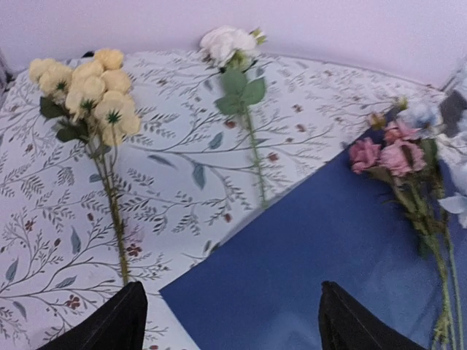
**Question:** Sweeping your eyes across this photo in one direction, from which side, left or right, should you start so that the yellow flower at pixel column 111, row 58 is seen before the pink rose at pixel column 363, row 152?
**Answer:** left

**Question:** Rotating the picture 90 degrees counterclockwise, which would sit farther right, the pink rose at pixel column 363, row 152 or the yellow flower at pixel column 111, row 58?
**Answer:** the pink rose

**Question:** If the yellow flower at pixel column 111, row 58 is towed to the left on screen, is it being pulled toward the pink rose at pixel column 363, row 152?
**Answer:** no

